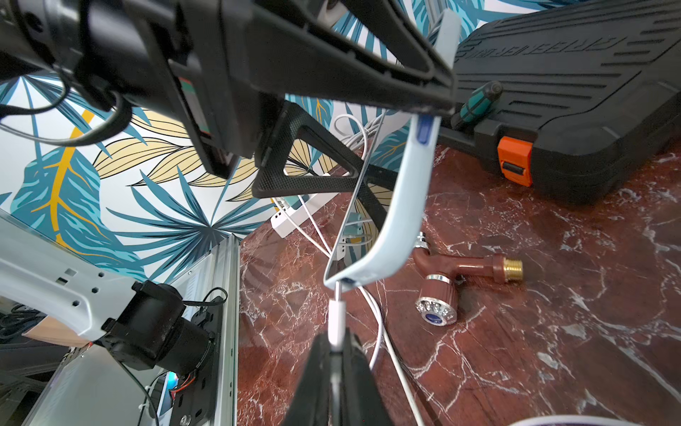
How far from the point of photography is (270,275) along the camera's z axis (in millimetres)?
449

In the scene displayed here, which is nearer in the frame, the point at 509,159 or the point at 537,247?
the point at 537,247

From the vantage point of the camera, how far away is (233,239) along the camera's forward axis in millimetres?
640

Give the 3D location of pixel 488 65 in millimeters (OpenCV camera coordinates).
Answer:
(243, -211, 376)

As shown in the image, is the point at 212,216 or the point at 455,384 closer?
the point at 455,384

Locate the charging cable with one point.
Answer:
(337, 319)

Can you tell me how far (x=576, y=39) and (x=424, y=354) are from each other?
405 mm

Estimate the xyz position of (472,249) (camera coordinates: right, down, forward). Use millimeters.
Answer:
(161, 44, 278)

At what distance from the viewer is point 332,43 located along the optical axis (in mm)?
69

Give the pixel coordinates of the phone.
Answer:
(401, 206)

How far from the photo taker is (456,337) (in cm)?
22.9

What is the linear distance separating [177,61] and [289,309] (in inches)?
13.73

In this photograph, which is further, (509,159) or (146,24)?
(509,159)

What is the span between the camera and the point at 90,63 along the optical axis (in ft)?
0.299

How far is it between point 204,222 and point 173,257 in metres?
0.128

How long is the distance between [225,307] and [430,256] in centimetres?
37.3

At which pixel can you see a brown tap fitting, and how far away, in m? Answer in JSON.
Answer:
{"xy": [460, 268], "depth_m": 0.251}

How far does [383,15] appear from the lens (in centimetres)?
8.8

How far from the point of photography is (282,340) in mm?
335

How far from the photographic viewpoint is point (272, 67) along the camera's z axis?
0.220ft
